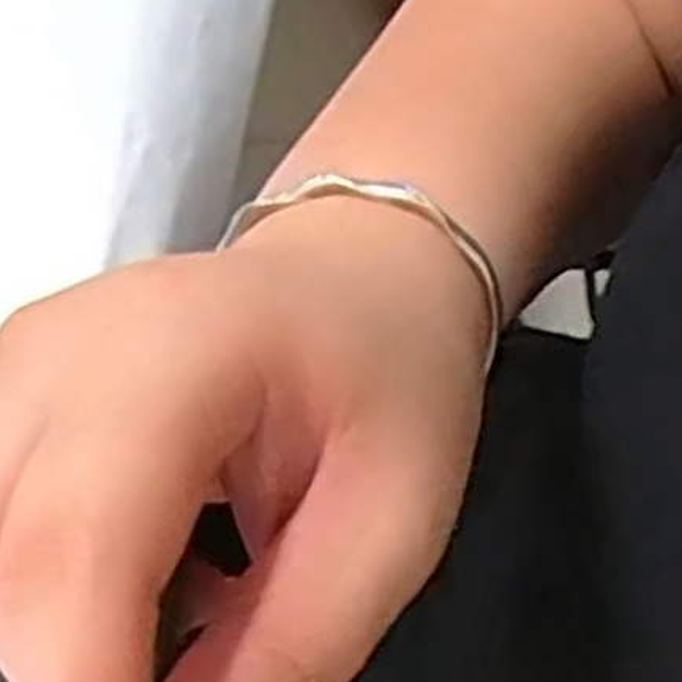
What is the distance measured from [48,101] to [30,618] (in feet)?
2.688

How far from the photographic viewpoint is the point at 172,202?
44.9 cm

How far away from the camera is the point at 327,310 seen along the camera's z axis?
198mm

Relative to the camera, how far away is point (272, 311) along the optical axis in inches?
7.44

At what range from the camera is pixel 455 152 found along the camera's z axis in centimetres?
29.5

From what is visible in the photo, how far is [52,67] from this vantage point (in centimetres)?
89.8

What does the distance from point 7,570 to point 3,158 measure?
83.0cm

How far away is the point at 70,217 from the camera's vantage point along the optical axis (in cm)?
101.9

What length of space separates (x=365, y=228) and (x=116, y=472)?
0.101m

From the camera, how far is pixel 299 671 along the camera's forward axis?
0.177 m

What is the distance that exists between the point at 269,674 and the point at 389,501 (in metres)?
0.035

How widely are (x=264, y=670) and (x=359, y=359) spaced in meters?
0.051

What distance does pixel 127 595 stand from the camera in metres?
0.153

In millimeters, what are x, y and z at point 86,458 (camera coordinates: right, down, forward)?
(-33, 15, 162)

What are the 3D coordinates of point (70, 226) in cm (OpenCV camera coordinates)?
(-22.3, -9.4, 102.7)

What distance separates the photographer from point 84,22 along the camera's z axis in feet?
2.879

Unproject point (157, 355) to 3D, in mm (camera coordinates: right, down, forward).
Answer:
(-26, 2, 175)
